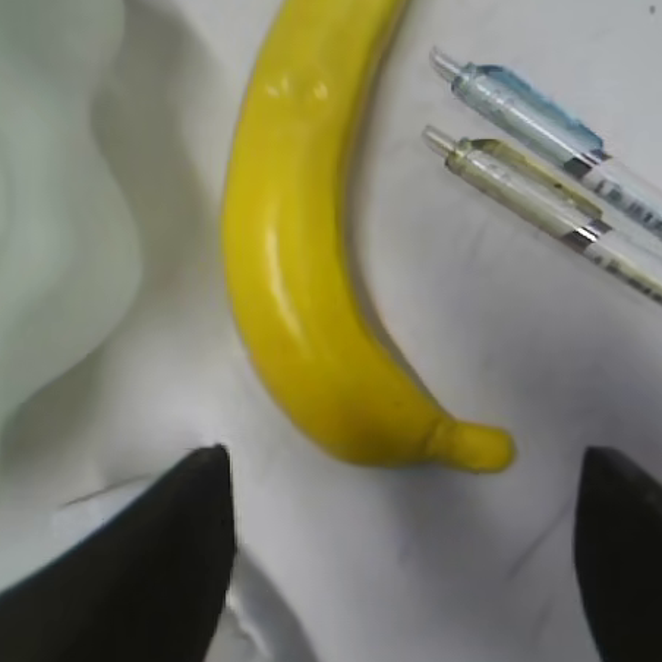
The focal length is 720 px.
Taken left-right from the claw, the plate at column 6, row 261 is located twelve centimetres to the left.
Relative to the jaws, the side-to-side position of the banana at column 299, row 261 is three centimetres to the left.
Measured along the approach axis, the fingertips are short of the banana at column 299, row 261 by nine centimetres.
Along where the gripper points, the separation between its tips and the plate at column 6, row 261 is twelve centimetres.
